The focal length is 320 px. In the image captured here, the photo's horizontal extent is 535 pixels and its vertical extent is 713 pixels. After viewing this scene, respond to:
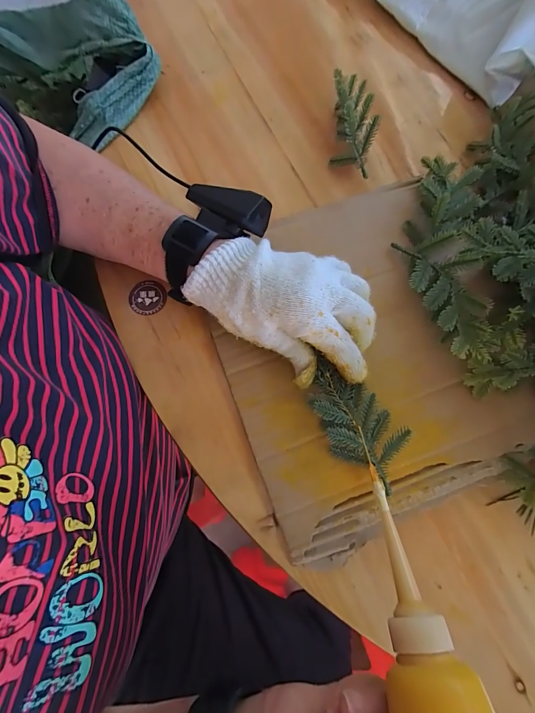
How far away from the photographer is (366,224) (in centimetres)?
30.6

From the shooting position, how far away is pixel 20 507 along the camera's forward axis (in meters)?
0.17

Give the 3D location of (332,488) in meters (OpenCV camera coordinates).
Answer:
(0.051, 0.103, 0.251)

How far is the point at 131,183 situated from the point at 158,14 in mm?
283

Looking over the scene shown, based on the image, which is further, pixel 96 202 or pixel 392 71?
pixel 392 71

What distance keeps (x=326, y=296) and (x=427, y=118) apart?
27.9cm

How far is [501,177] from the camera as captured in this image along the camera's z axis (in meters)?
0.30

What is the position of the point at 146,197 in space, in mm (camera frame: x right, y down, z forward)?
(-98, -130, 259)

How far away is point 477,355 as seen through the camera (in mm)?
246

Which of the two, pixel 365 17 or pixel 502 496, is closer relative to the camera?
pixel 502 496

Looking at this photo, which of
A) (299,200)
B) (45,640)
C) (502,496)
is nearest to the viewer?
(45,640)

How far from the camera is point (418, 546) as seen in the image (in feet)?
0.79

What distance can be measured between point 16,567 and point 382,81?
515mm

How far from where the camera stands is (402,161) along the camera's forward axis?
1.101 feet

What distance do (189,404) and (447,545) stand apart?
233mm

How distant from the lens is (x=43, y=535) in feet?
0.59

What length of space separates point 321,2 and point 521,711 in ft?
2.30

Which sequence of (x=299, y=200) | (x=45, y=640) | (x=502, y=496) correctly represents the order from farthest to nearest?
1. (x=299, y=200)
2. (x=502, y=496)
3. (x=45, y=640)

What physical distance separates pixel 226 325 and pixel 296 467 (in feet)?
0.41

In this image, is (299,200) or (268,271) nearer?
(268,271)

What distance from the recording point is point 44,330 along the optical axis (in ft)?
0.74

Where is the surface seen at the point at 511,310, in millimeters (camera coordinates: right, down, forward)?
(186, -35, 242)

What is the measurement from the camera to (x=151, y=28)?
0.37 meters
